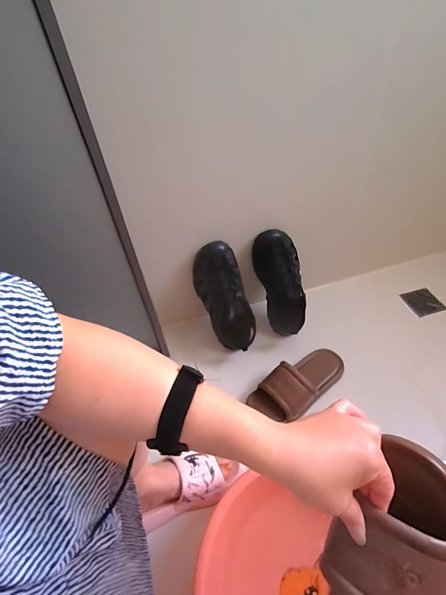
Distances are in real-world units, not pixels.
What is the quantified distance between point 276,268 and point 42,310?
632mm

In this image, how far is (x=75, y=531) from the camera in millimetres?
316

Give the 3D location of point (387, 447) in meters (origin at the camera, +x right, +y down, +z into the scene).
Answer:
(0.162, 0.148, 0.326)

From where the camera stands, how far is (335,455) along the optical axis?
27.5 cm

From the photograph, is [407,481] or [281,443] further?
[407,481]

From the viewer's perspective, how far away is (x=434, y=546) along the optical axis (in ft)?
0.910

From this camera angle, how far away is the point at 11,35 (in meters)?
0.224

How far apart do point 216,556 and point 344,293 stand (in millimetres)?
768

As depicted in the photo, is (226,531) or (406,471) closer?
(406,471)

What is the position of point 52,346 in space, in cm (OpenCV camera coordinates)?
(-12.9, 3.7, 24.9)

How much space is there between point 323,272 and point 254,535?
78.5 cm

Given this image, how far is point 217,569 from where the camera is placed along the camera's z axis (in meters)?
0.569

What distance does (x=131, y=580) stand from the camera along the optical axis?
1.477ft

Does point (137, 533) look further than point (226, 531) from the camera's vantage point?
No

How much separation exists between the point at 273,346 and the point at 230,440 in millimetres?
678

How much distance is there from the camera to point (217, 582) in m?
0.560

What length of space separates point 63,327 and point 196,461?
494 mm

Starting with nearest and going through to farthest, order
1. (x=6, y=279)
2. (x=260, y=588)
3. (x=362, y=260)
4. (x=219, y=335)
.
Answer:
(x=6, y=279)
(x=260, y=588)
(x=219, y=335)
(x=362, y=260)

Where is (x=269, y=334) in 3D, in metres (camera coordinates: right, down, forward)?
(0.136, 0.107, 0.960)

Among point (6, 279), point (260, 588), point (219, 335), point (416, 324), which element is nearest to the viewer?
point (6, 279)

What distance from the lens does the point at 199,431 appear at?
26.8 cm

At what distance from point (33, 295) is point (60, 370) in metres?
0.061

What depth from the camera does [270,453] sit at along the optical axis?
0.263 meters
